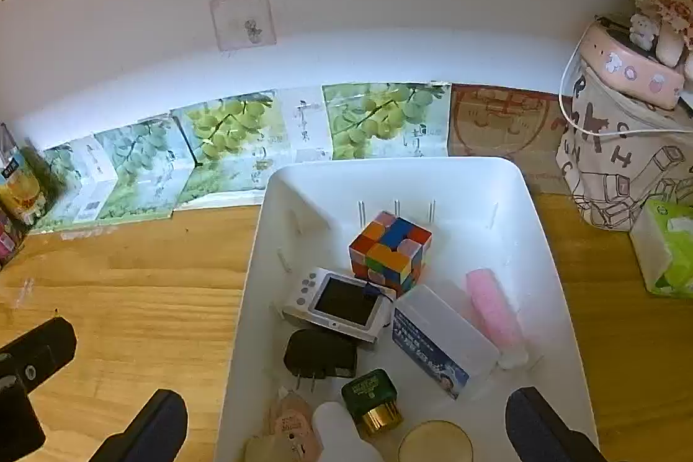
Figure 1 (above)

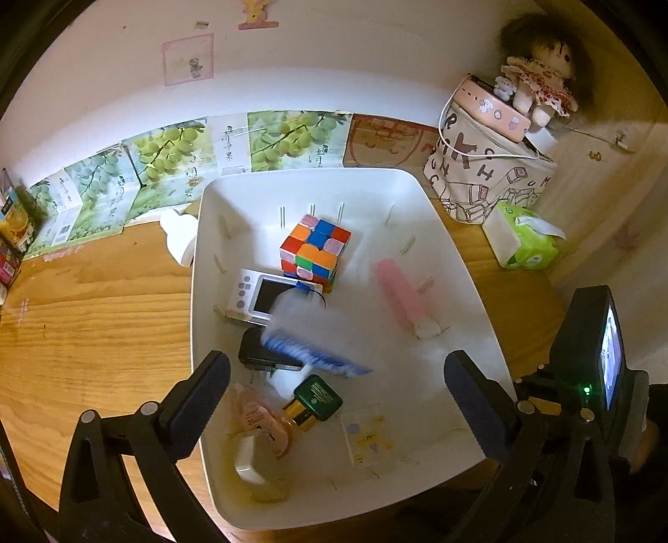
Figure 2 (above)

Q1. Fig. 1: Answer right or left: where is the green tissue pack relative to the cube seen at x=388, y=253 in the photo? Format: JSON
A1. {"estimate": "right"}

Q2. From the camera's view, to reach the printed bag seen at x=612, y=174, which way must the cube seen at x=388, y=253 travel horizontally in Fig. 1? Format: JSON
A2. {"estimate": "right"}

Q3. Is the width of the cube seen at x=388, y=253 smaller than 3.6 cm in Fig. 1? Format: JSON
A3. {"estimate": false}

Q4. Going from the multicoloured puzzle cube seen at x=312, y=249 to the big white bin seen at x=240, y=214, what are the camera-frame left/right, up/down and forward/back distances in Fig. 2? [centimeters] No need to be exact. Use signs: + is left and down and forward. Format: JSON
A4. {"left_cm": 9, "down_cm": -5, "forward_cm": 4}

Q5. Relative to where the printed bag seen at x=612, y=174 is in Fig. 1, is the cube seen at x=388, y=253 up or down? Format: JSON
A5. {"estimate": "down"}

